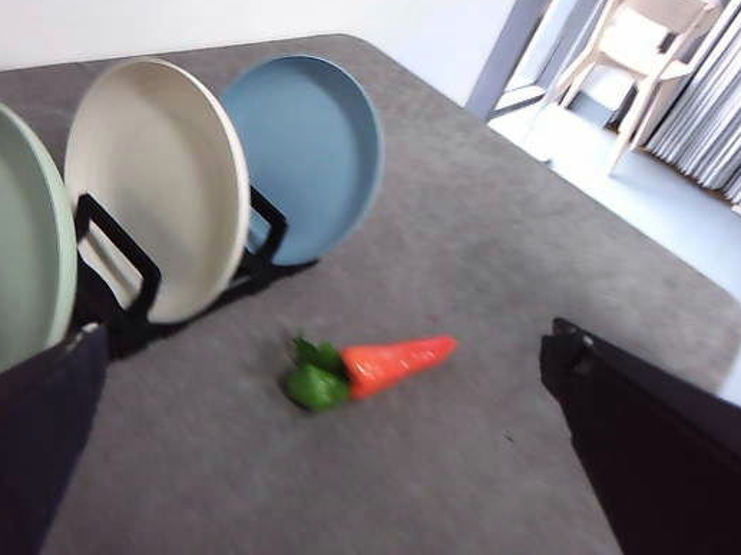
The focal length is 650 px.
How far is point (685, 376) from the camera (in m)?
0.707
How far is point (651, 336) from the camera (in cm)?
74.5
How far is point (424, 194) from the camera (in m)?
0.833
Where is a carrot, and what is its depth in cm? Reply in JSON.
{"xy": [377, 367], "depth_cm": 53.4}
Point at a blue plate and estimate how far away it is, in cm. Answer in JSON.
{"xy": [307, 124], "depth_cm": 62.3}
